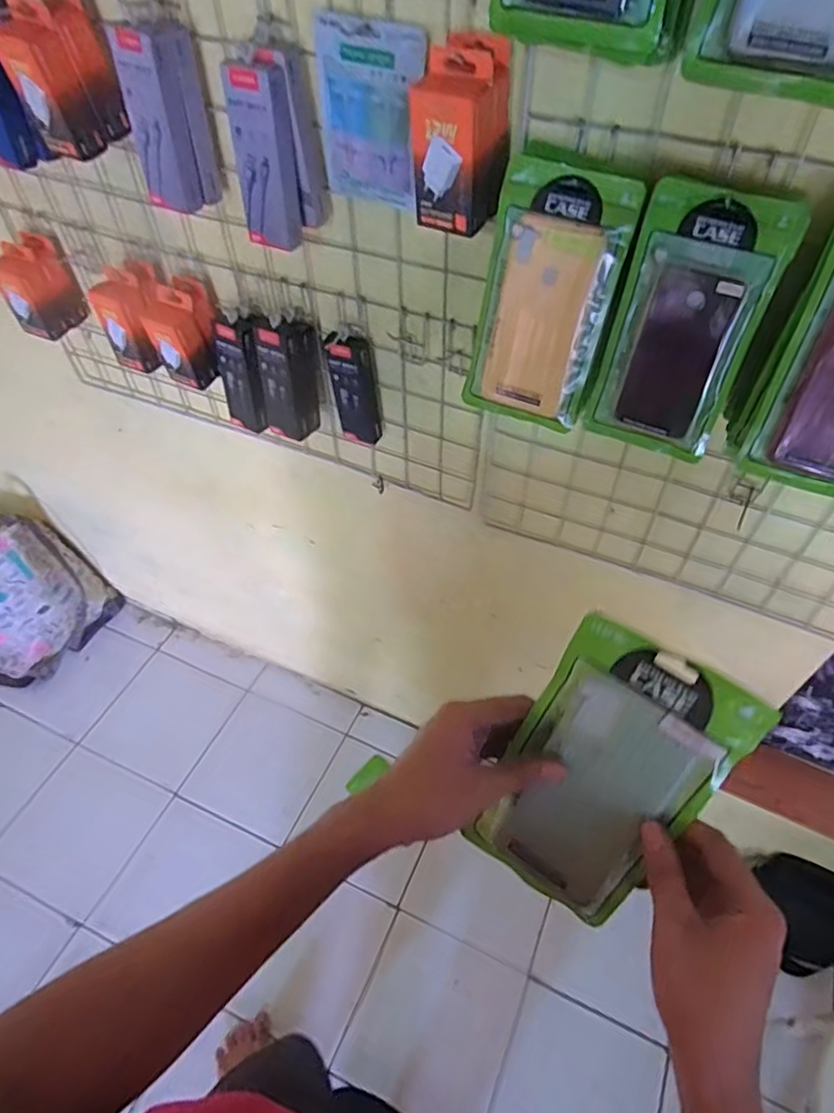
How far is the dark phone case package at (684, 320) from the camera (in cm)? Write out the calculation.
Opposite edges: (735, 189), (654, 451)
True size ≈ 23.1 cm
Size in the image = √((735 - 654)² + (451 - 189)²) = 274 px
Focal length ≈ 620 px
Depth = focal length × true size / size in the image = 620 × 23.1 / 274 = 52.3 cm
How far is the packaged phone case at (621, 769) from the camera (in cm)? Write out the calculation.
Opposite edges: (686, 658), (533, 888)
True size ≈ 17.0 cm
Size in the image = √((686 - 533)² + (888 - 658)²) = 276 px
Depth = focal length × true size / size in the image = 620 × 17.0 / 276 = 38.2 cm
